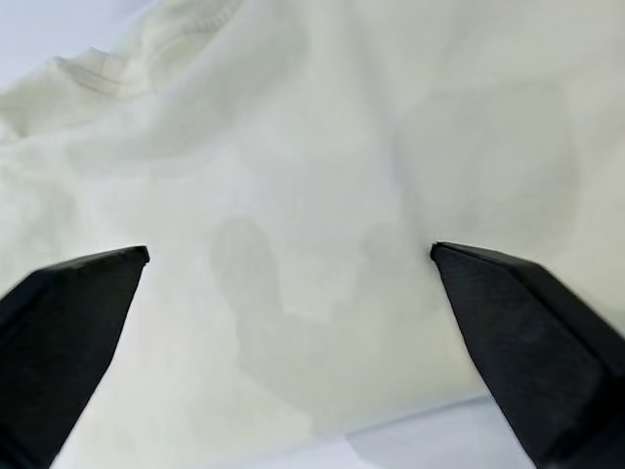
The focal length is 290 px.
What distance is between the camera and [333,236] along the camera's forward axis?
0.111m

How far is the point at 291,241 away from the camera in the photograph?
0.118 metres

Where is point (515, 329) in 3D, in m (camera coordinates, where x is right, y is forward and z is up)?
(0.043, 0.062, -0.017)

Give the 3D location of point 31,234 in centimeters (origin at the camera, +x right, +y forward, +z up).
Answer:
(-17.8, 18.6, 0.8)

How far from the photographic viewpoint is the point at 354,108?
0.109 meters

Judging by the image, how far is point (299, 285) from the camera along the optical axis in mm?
117

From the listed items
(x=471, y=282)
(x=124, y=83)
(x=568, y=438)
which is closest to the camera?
(x=568, y=438)

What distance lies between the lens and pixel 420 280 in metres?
0.100

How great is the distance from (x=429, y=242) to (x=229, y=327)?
88 millimetres

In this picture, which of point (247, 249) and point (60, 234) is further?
point (60, 234)

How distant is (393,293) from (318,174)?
52 millimetres

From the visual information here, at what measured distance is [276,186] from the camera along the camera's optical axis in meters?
0.121

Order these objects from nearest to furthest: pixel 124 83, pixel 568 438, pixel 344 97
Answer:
pixel 568 438 → pixel 344 97 → pixel 124 83

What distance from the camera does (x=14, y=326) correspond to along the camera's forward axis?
54 mm

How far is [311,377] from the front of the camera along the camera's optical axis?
11.3cm

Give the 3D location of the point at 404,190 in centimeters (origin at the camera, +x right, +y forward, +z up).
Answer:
(3.2, 10.3, 2.0)

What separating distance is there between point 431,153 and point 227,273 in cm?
9.3

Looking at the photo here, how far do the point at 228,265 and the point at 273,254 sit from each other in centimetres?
2.3

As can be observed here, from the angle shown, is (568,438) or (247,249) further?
(247,249)

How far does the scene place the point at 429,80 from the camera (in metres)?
0.101

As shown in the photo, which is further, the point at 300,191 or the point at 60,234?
the point at 60,234

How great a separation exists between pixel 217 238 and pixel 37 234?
0.140 metres

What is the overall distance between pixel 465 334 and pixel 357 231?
0.048 m
